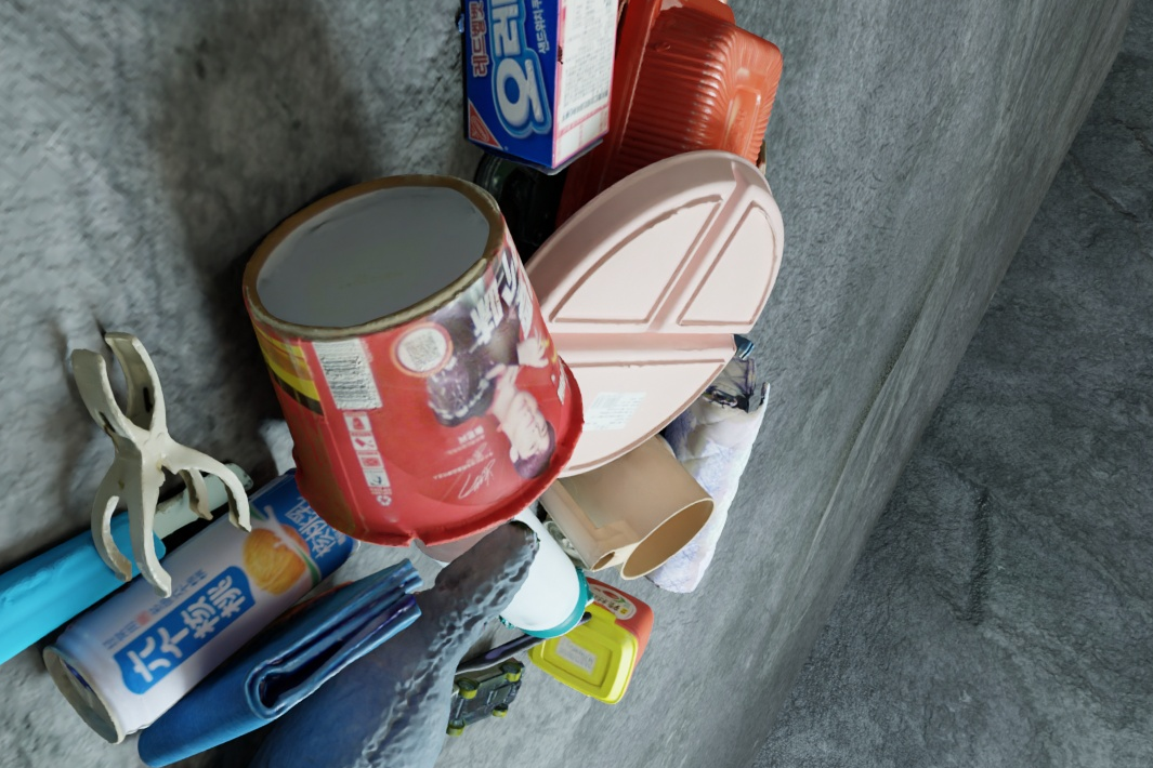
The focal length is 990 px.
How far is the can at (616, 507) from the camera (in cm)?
78.5
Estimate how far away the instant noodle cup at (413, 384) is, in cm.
42.6
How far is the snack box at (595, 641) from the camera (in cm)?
84.8
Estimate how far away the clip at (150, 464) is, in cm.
39.5
